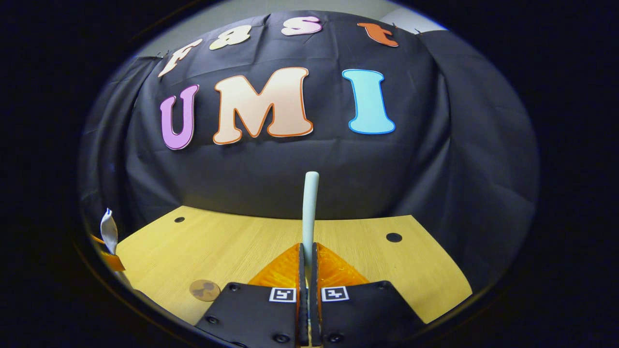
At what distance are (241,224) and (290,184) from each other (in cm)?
25.5

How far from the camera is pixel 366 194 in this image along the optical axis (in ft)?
1.76

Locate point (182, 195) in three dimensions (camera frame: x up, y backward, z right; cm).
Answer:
(-9.0, -52.1, -57.9)

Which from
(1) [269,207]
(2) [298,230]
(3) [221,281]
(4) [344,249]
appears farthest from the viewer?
(1) [269,207]

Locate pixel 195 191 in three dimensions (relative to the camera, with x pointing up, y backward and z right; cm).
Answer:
(-6.5, -53.5, -49.6)

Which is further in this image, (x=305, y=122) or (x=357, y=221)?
(x=357, y=221)

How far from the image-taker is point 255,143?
0.48 meters

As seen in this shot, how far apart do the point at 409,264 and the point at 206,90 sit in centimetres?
93.4

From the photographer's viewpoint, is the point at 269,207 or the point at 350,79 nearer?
the point at 350,79

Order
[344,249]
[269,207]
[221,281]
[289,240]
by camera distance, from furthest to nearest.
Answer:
[269,207] → [289,240] → [344,249] → [221,281]

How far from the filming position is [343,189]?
1.741 ft

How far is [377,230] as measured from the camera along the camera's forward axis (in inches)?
18.38

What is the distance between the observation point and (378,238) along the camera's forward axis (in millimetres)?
420

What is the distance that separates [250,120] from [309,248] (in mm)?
479

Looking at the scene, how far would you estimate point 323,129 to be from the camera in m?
0.47

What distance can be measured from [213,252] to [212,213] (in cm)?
27.2

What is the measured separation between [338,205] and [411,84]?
0.64 m

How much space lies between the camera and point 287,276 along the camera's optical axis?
84mm

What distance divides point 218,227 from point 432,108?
100.8 centimetres

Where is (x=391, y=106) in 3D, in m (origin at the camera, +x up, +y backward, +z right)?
(0.289, -0.442, 0.291)

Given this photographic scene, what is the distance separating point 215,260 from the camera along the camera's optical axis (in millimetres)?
307

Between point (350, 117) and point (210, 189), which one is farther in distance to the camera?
point (210, 189)

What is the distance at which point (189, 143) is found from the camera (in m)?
0.46
